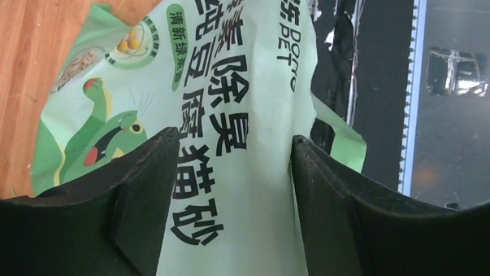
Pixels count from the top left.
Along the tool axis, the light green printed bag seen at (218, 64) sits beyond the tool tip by 32 millimetres.
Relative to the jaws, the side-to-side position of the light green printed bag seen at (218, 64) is 8 millimetres to the left.
